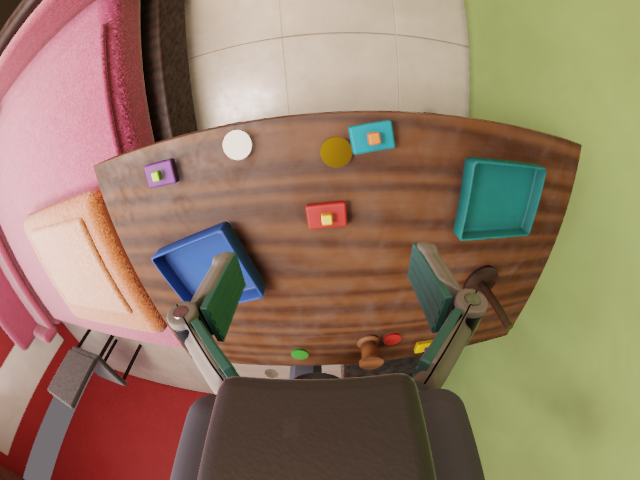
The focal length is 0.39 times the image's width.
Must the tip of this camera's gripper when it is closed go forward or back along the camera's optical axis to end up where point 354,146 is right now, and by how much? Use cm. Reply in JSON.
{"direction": "forward", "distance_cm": 17.5}

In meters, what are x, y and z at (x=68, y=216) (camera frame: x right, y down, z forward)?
(-0.956, -0.089, 0.585)

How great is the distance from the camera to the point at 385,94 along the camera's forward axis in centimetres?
94.4

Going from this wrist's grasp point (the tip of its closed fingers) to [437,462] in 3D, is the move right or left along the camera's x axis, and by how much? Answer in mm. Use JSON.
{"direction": "right", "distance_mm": 21}

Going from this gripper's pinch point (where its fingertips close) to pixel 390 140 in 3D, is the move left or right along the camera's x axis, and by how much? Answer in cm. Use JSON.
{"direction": "right", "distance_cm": 9.2}

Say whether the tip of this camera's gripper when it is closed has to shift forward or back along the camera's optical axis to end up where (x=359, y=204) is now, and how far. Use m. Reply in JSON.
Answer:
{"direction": "forward", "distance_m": 0.236}

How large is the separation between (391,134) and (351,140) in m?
0.055

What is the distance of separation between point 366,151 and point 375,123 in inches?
1.60

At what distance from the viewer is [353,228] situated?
0.393 meters

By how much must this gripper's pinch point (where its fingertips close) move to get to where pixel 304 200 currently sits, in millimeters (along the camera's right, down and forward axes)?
(-26, -73, 232)

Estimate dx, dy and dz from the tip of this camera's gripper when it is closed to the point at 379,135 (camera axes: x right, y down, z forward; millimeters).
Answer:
(74, -148, 156)

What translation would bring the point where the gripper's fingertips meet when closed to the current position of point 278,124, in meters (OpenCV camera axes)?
(-0.059, -0.171, 0.172)

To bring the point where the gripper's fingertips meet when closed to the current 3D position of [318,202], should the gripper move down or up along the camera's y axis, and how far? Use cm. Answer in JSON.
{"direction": "up", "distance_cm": 7.0}

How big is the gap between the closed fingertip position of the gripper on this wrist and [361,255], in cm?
29.4

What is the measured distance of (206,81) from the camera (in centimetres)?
89.3

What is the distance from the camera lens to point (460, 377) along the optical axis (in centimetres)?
114.0

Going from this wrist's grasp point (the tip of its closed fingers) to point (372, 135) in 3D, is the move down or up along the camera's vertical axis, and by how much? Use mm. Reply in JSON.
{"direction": "up", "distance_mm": 147}

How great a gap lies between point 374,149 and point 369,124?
0.035m

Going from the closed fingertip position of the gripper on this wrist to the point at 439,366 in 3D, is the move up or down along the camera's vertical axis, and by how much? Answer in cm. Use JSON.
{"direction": "down", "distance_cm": 2.8}

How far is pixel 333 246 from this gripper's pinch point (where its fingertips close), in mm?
276
